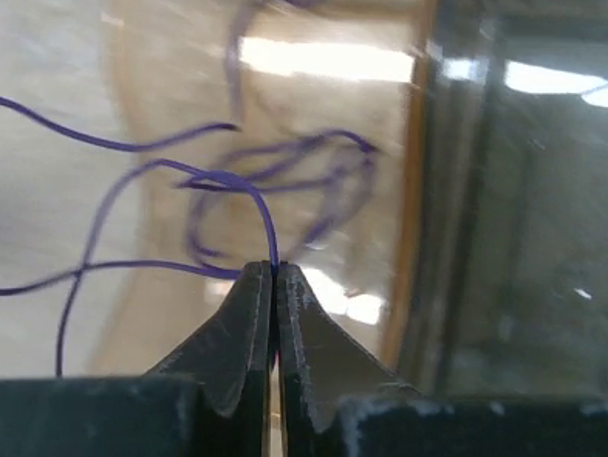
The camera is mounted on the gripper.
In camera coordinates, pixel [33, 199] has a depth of 24.9 cm.
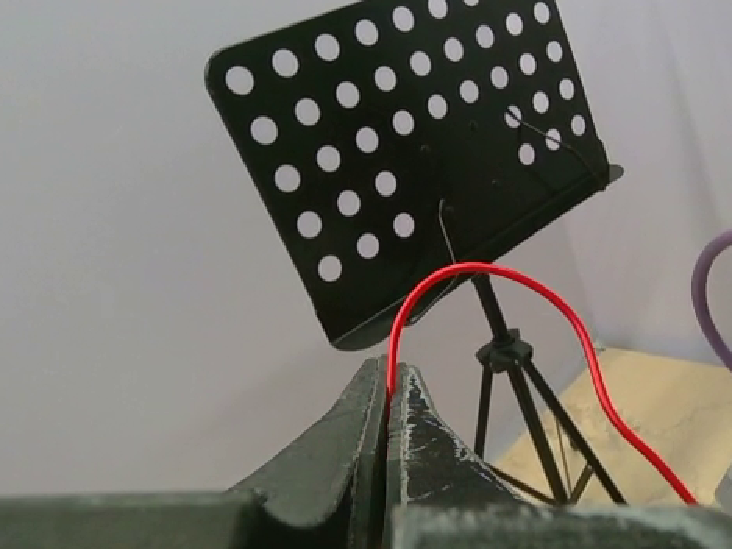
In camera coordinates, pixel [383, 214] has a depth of 56.0 cm.
